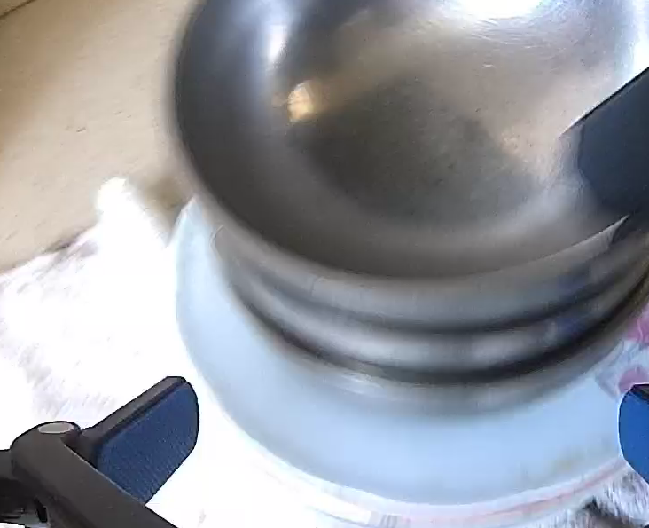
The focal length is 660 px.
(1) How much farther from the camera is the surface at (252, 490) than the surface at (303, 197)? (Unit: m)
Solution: About 0.072 m.
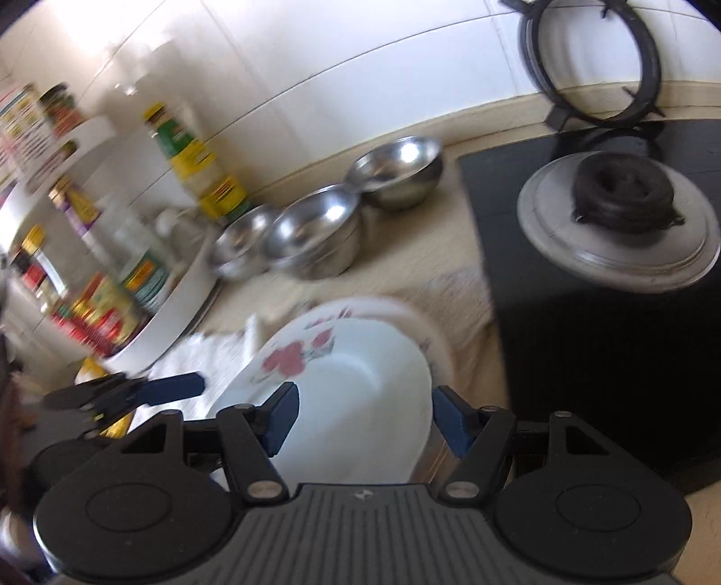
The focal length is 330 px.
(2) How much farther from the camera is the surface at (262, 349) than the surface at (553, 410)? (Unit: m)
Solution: About 0.109 m.
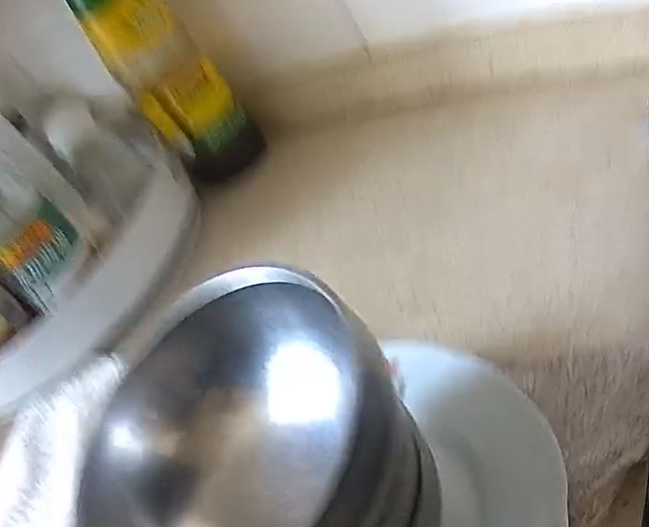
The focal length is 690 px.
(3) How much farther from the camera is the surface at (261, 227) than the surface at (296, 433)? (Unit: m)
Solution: About 0.310 m.
